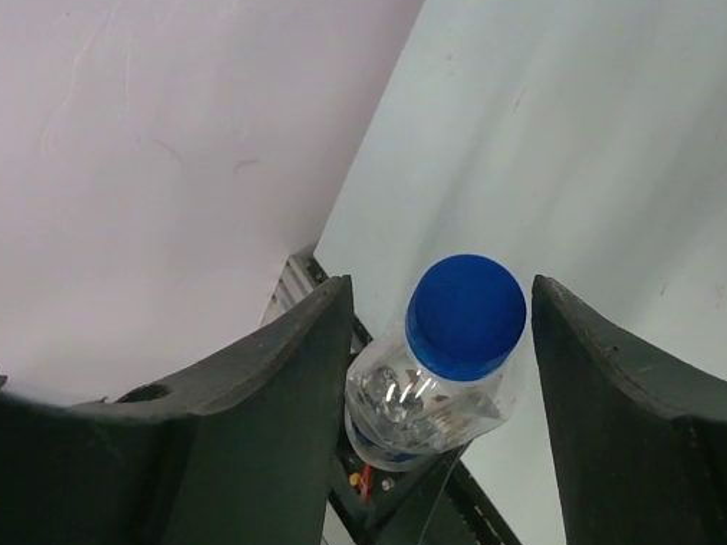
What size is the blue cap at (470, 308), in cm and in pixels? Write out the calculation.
Real size ≈ 3.3 cm
Edges: (433, 373), (497, 262)
Size in pixels = √((497 − 433)² + (373 − 262)²) = 128 px
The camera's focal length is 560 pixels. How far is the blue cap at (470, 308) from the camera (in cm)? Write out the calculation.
Distance from the camera = focal length × real size / size in pixels = 560 × 3.3 / 128 = 14.4 cm
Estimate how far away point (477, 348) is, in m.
0.139
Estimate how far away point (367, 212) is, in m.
0.726
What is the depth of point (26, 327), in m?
0.704
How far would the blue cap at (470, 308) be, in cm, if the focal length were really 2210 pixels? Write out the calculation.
Distance from the camera = focal length × real size / size in pixels = 2210 × 3.3 / 128 = 57.0 cm
